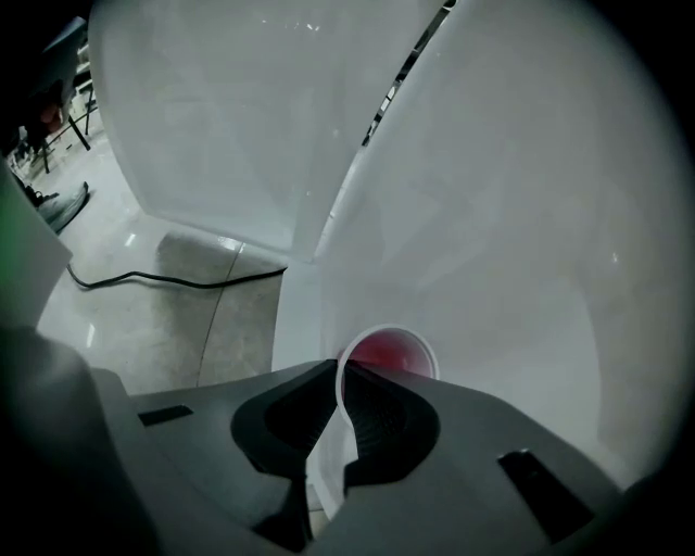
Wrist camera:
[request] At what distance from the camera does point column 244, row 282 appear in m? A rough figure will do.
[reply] 0.23 metres
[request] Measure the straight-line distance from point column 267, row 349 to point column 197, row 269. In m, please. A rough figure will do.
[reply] 0.17 metres
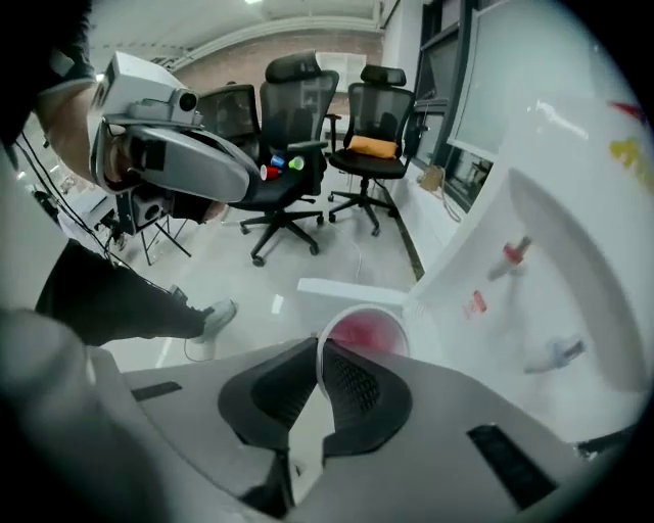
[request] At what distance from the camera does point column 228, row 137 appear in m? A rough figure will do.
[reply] 0.73 metres
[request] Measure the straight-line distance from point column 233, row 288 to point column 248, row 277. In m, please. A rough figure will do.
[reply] 0.11 metres
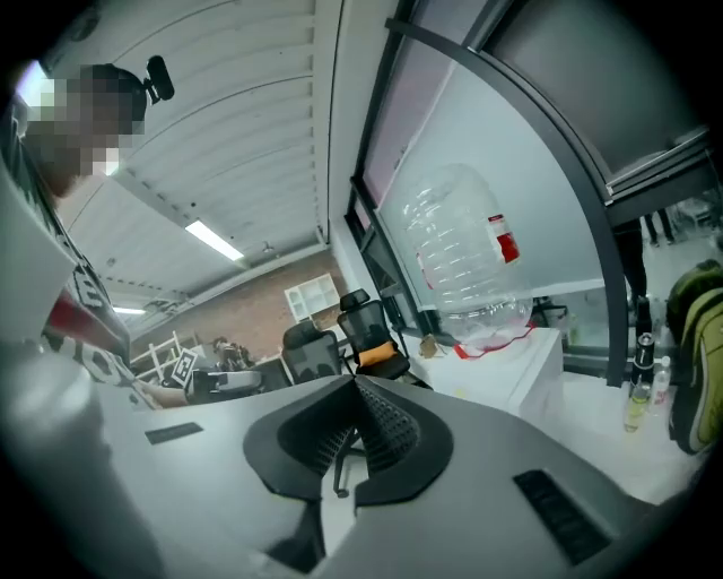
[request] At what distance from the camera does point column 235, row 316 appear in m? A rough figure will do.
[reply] 3.28 metres
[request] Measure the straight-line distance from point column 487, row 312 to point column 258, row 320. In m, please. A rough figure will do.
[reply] 3.94 metres
